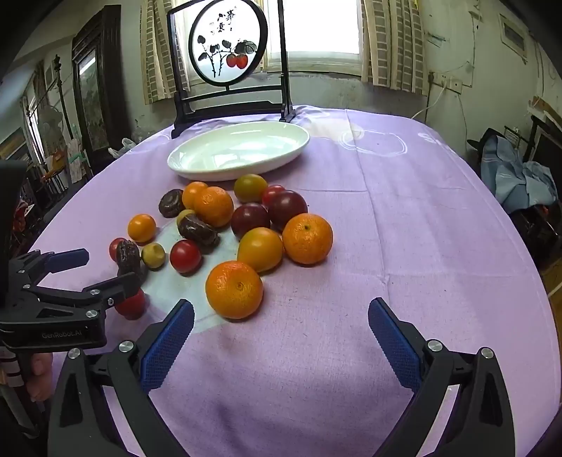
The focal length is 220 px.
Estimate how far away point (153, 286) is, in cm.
18.0
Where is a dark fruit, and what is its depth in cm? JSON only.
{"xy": [248, 216], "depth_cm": 19.8}
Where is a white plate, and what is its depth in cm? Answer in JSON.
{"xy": [227, 153], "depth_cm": 38.3}
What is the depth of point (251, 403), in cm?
10.9
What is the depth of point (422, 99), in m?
0.79
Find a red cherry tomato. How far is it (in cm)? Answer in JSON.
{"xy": [112, 246], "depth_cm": 19.0}
